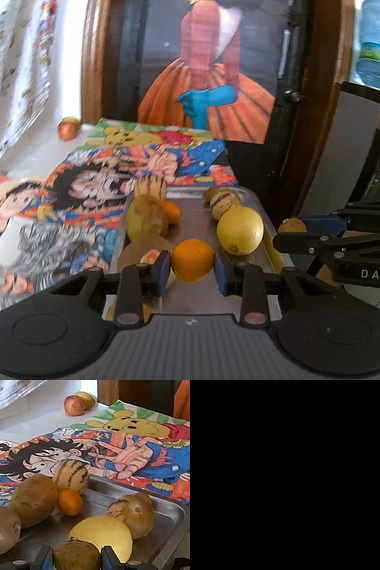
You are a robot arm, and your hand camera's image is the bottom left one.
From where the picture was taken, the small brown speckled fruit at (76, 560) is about 13 centimeters away.
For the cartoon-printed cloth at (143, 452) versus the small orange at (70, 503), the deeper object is the cartoon-printed cloth.
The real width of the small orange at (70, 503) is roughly 3 centimeters.
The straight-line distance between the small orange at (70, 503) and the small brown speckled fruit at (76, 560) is 17 centimeters.
